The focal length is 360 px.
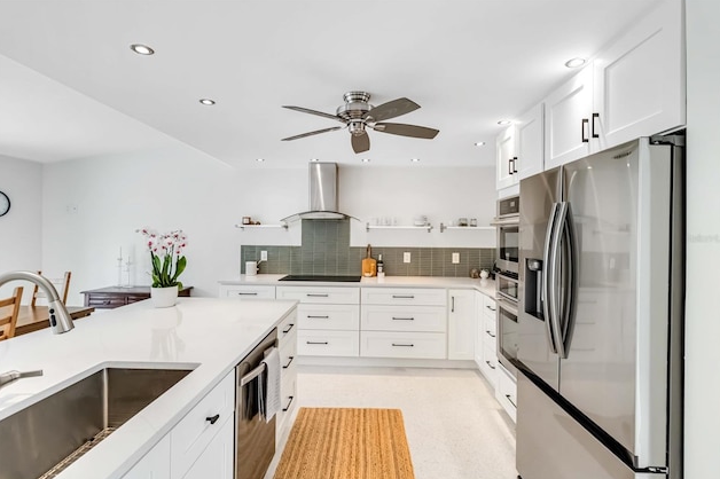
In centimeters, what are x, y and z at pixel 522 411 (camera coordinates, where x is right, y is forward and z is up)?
(90, 201, -95)

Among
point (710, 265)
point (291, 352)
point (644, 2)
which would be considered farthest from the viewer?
point (291, 352)

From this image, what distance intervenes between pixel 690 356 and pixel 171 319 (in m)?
2.32

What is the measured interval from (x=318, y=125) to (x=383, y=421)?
91.2 inches

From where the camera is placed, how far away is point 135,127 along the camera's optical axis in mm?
3949

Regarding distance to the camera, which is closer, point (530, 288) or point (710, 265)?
point (710, 265)

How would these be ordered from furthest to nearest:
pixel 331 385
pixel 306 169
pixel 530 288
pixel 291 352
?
pixel 306 169 → pixel 331 385 → pixel 291 352 → pixel 530 288

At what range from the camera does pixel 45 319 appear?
2.78 m

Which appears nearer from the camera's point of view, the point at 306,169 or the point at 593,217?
the point at 593,217

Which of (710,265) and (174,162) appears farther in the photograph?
(174,162)

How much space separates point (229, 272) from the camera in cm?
476

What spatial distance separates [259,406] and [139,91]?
1924 mm

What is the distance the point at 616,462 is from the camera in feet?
4.33

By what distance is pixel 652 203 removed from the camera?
47.6 inches

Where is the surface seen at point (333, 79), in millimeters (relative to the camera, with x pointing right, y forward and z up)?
(-147, 1979, 874)

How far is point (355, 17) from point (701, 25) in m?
1.15

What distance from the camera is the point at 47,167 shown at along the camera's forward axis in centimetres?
501

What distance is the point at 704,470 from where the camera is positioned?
1.15 m

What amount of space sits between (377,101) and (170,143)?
138 inches

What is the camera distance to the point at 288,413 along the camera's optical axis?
8.01 ft

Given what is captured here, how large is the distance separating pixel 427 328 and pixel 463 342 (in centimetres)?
41

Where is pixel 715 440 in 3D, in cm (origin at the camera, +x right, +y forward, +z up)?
(108, 110, -61)

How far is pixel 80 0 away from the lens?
1.33m
